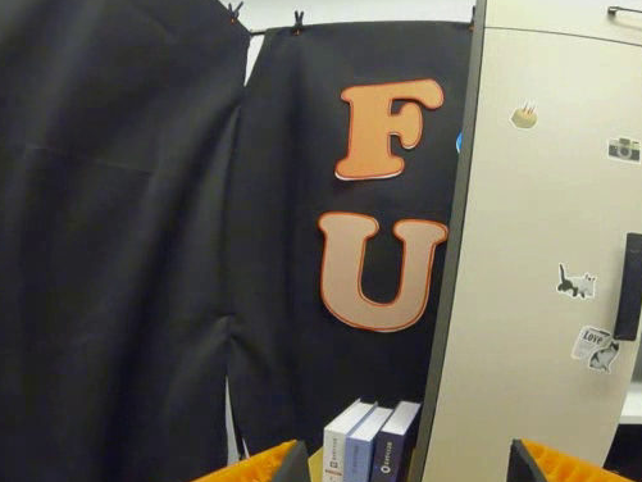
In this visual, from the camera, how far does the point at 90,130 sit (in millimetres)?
676

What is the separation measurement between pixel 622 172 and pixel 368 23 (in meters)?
1.011

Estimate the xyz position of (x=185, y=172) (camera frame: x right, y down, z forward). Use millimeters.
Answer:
(-340, -187, 961)

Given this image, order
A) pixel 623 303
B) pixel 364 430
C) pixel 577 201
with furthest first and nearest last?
pixel 364 430
pixel 577 201
pixel 623 303

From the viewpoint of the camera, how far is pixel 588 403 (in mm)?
420

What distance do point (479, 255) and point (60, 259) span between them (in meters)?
0.703

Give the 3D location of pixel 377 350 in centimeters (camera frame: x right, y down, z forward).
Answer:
(14.2, 33.1, 104.7)

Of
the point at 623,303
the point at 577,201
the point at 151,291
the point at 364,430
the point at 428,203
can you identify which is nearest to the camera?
the point at 623,303

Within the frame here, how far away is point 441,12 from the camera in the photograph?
43.80 inches

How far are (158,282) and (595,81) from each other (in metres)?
0.975

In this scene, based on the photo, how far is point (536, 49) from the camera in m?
0.487

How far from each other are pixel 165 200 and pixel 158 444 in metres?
0.672

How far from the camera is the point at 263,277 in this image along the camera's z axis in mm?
1147

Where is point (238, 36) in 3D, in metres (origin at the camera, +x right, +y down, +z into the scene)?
(-0.290, -0.711, 1.121)

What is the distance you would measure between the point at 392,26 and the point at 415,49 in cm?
13.8

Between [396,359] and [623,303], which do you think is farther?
[396,359]

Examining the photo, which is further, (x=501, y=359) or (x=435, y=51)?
(x=435, y=51)

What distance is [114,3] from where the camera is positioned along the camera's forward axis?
632mm

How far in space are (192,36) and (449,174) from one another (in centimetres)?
78.9

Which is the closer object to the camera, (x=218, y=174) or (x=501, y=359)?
(x=501, y=359)

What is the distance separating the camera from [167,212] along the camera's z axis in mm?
906

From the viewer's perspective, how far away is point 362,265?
1.065 metres

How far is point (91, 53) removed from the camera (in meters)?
0.626
